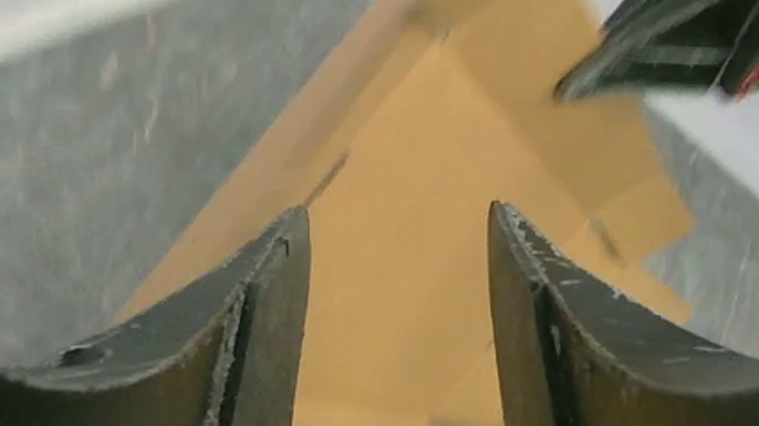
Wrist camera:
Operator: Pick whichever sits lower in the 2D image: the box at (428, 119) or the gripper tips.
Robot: The gripper tips are lower in the 2D image.
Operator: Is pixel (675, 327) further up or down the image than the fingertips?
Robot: In the image, pixel (675, 327) appears further down.
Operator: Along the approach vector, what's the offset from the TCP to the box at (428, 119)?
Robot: It's 12.7 centimeters.
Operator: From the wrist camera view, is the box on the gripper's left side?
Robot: no
